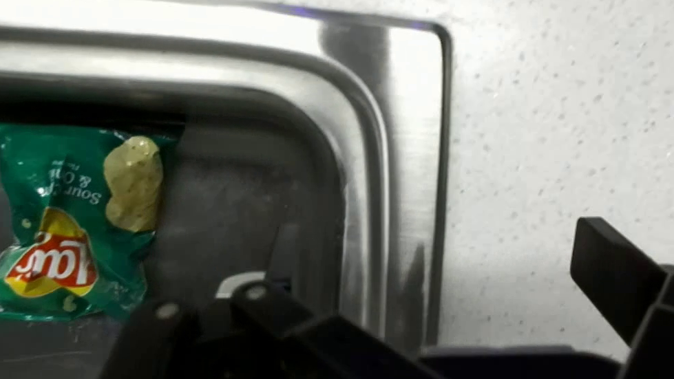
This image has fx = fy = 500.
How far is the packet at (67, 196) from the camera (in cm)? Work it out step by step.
Physical size ~ 12.3 cm
Endpoints: (42, 320), (82, 126)
Size in the image = sqrt((82 - 42)**2 + (320 - 126)**2) = 198 px
Distance from the camera = focal length * physical size / size in the image = 500 * 12.3 / 198 = 31.1 cm
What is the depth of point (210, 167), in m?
0.361
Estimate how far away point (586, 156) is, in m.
0.256
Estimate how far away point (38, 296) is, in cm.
30.1
